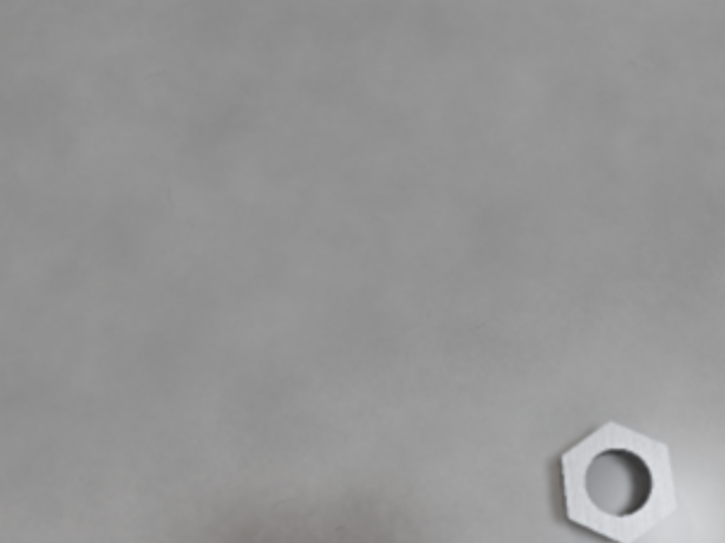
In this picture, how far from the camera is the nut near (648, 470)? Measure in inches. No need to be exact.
9 inches.
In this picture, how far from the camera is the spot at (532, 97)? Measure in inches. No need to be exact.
12 inches.
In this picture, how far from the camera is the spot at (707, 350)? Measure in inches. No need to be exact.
10 inches.
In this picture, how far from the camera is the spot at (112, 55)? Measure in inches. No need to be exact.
14 inches.
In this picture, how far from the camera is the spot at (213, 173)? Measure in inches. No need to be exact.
13 inches.
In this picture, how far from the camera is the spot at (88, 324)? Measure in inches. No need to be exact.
12 inches.
